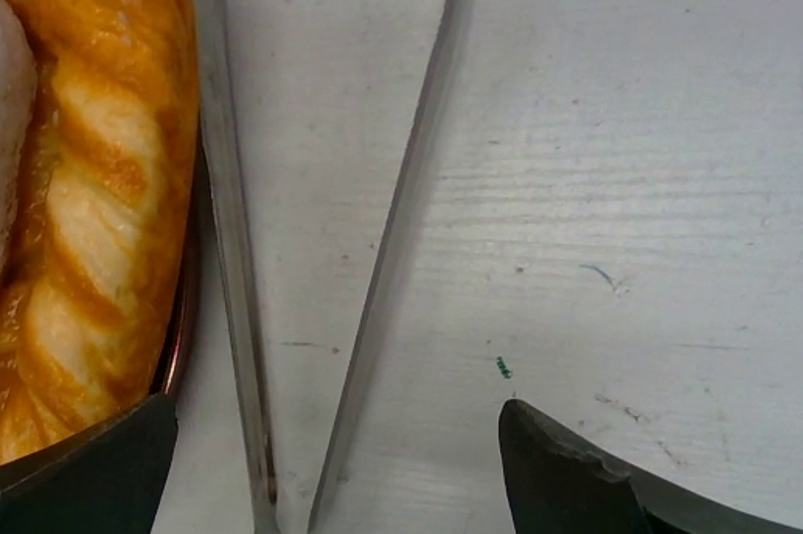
1. My fingers vs the bun at (x=69, y=354): how far apart, left to right?
81 mm to the left
2. How much distance separates the camera from the bun at (x=69, y=354)?
181 mm
